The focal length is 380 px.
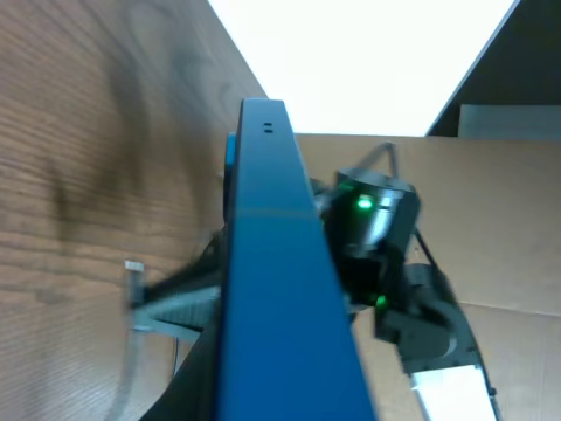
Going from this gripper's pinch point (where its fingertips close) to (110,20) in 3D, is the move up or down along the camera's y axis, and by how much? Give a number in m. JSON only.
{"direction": "up", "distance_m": 0.187}

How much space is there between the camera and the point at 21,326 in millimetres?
237

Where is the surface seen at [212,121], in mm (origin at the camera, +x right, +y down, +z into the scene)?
(-97, -126, 528)

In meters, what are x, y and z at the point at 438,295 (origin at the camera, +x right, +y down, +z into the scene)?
(0.122, 0.066, 0.303)

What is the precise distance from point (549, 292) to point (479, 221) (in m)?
0.214

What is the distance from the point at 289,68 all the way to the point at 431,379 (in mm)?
540

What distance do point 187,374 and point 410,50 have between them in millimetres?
625

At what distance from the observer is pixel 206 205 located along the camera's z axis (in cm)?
53.3

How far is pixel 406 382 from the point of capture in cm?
93.6

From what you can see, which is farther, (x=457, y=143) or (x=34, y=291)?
(x=457, y=143)

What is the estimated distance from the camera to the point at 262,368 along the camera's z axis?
0.053m

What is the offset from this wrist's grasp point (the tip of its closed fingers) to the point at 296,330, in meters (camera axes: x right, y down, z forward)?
(0.011, -0.015, -0.034)

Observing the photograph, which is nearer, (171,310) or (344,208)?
(171,310)

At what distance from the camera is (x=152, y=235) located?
0.396 meters

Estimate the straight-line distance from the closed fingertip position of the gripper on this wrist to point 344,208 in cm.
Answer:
21.3

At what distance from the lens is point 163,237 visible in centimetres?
41.7

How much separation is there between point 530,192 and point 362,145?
15.94 inches

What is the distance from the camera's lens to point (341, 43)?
0.578 m

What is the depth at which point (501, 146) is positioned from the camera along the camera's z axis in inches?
38.07

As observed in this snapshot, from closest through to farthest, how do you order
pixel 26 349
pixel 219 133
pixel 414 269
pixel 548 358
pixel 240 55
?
pixel 26 349, pixel 414 269, pixel 219 133, pixel 240 55, pixel 548 358

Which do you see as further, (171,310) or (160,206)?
(160,206)

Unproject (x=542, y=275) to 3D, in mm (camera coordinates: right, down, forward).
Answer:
(601, 149, 917)

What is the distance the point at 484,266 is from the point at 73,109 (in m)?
0.954

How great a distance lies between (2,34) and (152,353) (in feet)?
1.113

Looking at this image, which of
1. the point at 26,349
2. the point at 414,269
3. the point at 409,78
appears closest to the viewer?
the point at 26,349

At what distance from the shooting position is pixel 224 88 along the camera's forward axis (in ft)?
1.843

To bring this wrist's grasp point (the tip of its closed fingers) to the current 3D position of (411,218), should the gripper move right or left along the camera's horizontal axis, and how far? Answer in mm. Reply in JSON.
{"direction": "right", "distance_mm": 110}
